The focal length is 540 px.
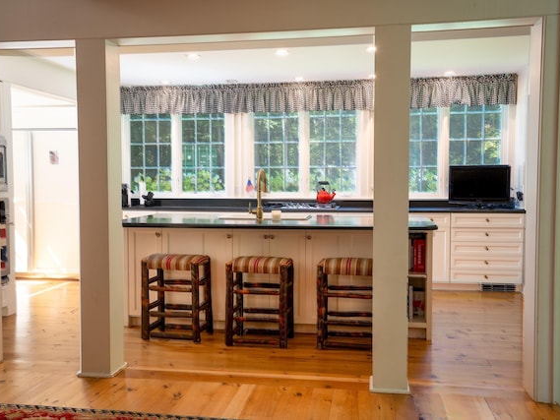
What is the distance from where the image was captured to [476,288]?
6085 millimetres

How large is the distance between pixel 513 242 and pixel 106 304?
4534 millimetres

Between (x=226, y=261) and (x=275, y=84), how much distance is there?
3.19m

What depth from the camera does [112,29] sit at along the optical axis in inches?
124

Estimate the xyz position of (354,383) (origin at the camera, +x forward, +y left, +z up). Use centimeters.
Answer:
(320, -44, -102)

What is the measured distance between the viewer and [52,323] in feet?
15.0

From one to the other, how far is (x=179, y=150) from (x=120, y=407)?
4.69 m

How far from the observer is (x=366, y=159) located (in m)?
6.71

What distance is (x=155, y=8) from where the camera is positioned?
123 inches

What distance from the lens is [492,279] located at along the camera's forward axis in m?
6.02

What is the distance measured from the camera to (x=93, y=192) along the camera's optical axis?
3.23m

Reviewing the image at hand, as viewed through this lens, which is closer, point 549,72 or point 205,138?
point 549,72

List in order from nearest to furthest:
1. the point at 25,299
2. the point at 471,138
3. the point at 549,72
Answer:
the point at 549,72
the point at 25,299
the point at 471,138

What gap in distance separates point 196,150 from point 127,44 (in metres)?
3.81

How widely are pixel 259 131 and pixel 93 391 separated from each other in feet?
14.8

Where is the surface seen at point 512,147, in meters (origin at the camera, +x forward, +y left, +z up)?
(6.42, -2.73, 0.74)

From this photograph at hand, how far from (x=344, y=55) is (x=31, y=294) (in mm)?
4097

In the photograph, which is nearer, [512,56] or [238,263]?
[238,263]

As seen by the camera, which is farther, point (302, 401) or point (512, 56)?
point (512, 56)

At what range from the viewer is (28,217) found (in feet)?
21.7

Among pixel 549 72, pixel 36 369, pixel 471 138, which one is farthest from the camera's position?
pixel 471 138

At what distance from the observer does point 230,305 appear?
3.96 metres

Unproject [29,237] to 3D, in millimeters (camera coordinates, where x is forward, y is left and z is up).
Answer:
(6619, 3084, -339)
